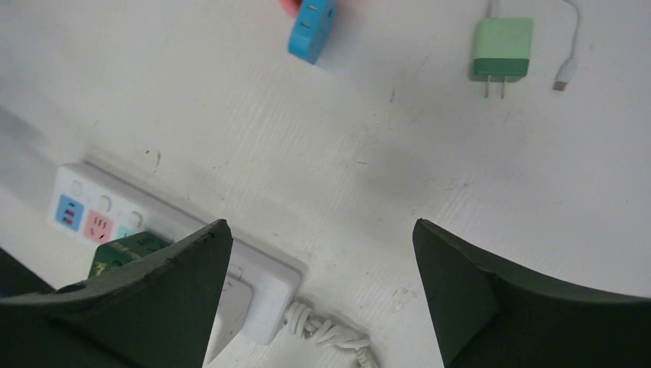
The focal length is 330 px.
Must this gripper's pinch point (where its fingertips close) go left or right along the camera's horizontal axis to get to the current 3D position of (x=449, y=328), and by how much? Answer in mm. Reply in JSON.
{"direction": "right", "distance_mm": 42}

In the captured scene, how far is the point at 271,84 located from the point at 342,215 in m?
0.150

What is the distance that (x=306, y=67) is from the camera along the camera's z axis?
0.324 meters

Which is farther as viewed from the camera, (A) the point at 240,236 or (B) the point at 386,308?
(A) the point at 240,236

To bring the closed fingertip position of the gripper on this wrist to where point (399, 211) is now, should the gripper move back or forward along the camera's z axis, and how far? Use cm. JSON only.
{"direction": "forward", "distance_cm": 16.7}

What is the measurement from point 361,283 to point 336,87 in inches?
7.67

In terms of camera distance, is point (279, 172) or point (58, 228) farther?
point (58, 228)

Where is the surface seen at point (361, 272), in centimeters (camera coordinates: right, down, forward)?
(3.5, 8.5, 33.0)

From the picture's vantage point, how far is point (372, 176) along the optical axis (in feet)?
1.046

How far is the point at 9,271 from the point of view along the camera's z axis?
0.446 metres

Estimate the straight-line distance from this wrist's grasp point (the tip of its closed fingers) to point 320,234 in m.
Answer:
0.189

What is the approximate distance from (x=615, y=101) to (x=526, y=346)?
300 millimetres

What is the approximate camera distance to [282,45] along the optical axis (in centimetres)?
32.7

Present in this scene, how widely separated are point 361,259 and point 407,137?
127mm

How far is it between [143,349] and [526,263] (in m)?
0.312

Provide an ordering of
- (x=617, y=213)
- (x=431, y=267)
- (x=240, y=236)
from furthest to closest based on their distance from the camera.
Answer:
1. (x=240, y=236)
2. (x=617, y=213)
3. (x=431, y=267)

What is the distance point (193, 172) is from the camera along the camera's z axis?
0.363 metres

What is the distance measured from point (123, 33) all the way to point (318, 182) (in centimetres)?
27.8

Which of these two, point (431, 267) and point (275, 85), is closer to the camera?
point (431, 267)

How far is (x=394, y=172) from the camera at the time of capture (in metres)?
0.314

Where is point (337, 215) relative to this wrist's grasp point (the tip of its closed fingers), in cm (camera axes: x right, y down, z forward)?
(1.2, 1.1, 18.1)

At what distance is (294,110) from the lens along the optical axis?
0.330 meters

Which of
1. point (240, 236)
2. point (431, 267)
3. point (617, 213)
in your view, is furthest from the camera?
point (240, 236)

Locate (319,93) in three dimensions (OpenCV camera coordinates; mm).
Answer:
(-7, -92, 323)

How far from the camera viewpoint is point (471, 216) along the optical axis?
302 millimetres

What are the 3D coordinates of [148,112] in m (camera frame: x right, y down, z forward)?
(-0.199, -0.084, 0.369)

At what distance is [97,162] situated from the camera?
0.394 meters
